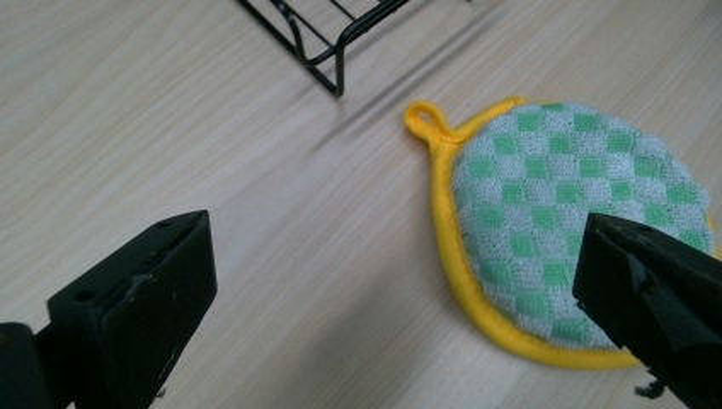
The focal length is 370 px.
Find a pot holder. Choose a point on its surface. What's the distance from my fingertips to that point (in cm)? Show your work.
Where the fingertips would meet: pixel (392, 229), depth ≈ 11.4 cm
Pot holder: pixel (542, 164), depth ≈ 15.6 cm
Ahead = object depth − fingertip depth = 15.6 − 11.4 = 4.2 cm
Right of the fingertips ≈ 6.7 cm
Down from the fingertips ≈ -2.5 cm
Straight-line distance = √(ahead² + right² + down²) = √(4.2² + 6.7² + (-2.5)²) = 8.3 cm
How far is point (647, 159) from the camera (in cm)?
15.6
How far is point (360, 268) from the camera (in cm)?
16.6
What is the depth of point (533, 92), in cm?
20.1
